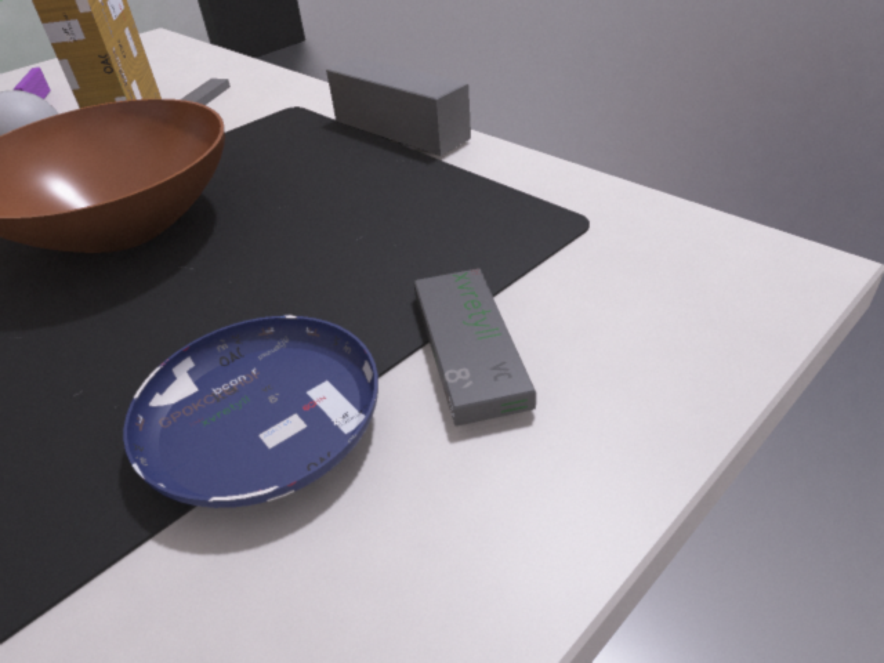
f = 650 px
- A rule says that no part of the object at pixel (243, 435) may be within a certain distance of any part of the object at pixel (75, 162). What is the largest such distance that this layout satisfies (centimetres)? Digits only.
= 8.5
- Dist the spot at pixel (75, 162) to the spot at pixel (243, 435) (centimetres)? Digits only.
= 26.2
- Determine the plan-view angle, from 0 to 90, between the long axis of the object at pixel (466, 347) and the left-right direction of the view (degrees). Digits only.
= 78
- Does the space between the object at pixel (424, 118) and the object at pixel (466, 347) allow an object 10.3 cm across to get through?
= Yes.
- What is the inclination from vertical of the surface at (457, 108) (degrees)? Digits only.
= 0
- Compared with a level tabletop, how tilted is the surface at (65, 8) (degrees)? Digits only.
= 90
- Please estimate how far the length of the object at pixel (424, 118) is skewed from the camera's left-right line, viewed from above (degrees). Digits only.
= 42
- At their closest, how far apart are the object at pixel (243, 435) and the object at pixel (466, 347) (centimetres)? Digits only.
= 2.5
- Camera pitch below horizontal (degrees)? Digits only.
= 40
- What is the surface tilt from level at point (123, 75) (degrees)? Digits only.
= 89
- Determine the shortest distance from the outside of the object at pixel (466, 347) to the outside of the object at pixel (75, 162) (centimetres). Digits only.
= 13.0
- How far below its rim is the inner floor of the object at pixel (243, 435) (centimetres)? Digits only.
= 1.1
